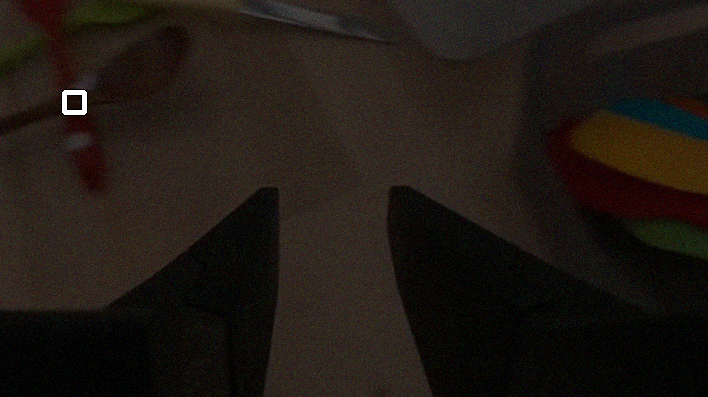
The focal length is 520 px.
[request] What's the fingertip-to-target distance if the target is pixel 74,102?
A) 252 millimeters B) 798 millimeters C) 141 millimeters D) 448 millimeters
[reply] A)
